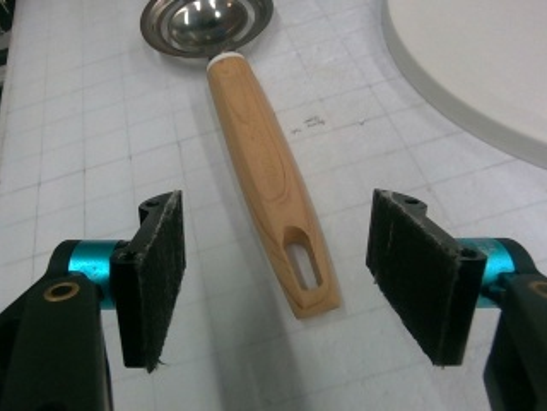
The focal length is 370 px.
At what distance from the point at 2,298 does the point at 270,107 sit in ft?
0.455

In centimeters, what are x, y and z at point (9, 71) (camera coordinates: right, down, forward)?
(-16.6, -8.4, 21.7)

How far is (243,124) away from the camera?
0.496 ft

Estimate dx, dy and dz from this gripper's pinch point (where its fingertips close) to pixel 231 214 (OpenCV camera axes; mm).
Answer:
(-16, -2, 41)

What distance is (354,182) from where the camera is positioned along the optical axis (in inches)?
6.13

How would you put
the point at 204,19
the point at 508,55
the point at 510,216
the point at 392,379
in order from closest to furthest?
the point at 392,379 < the point at 510,216 < the point at 508,55 < the point at 204,19

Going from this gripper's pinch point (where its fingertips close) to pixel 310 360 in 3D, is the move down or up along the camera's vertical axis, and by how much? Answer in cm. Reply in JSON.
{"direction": "down", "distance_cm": 4.5}

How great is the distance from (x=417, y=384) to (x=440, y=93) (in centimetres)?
11.6

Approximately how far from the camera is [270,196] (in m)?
0.136

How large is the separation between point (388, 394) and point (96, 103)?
0.190 metres

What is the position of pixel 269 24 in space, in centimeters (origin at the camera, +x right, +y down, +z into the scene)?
(-0.3, -10.2, 21.1)

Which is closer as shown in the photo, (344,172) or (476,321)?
(476,321)

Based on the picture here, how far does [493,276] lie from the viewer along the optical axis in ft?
0.226

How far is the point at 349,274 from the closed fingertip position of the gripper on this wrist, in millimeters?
42

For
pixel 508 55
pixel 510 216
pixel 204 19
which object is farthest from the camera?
pixel 204 19

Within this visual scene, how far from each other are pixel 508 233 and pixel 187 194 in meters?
0.124

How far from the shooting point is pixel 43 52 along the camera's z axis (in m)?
0.222

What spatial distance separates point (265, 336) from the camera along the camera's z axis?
0.423 feet

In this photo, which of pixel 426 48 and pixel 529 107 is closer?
pixel 529 107

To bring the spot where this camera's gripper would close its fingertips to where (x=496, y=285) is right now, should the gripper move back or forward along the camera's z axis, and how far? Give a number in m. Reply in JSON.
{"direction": "back", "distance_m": 0.044}

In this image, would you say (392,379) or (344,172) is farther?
(344,172)

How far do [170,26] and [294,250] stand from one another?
0.154m

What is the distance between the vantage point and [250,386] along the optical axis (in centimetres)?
12.2

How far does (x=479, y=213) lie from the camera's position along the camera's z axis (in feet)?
0.474

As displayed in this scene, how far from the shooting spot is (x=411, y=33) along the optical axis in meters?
0.180

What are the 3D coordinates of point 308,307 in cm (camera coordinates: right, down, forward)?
(1.1, 3.3, 12.1)
